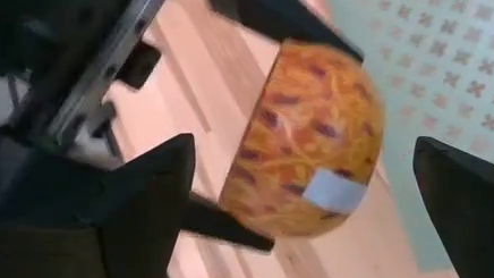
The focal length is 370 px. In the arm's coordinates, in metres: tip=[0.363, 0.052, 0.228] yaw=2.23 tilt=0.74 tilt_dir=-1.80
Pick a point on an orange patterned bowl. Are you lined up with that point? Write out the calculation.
Orange patterned bowl: at (307, 137)
Where the gripper would land if lowered vertically: (307, 150)
Gap right in the image ≈ 0.006 m
Gap up in the image ≈ 0.003 m
Image right, in the arm's axes = (cos(yaw), sin(yaw)) = (cos(2.23), sin(2.23)) = (-0.612, 0.790)
Image up, in the arm's axes = (-sin(yaw), cos(yaw)) = (-0.790, -0.612)
Move = gap right × image right + gap up × image up = 0.006 × (-0.612, 0.790) + 0.003 × (-0.790, -0.612) = (-0.006, 0.003) m
New position = tip + move = (0.363, 0.052) + (-0.006, 0.003) = (0.357, 0.055) m
Distance to move = √((-0.006)² + 0.003²) = 0.007 m
Lined up (within 0.02 m)? 0.007 < 0.02, so yes
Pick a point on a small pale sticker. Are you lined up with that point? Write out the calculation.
Small pale sticker: at (331, 188)
Where the gripper would land if lowered vertically: (307, 150)
Gap right in the image ≈ 0.010 m
Gap up in the image ≈ -0.010 m
Image right, in the arm's axes = (cos(yaw), sin(yaw)) = (cos(2.23), sin(2.23)) = (-0.612, 0.790)
Image up, in the arm's axes = (-sin(yaw), cos(yaw)) = (-0.790, -0.612)
Move = gap right × image right + gap up × image up = 0.010 × (-0.612, 0.790) + (-0.010) × (-0.790, -0.612) = (0.002, 0.014) m
New position = tip + move = (0.363, 0.052) + (0.002, 0.014) = (0.365, 0.066) m
Distance to move = √(0.002² + 0.014²) = 0.014 m
Lined up (within 0.02 m)? 0.014 < 0.02, so yes
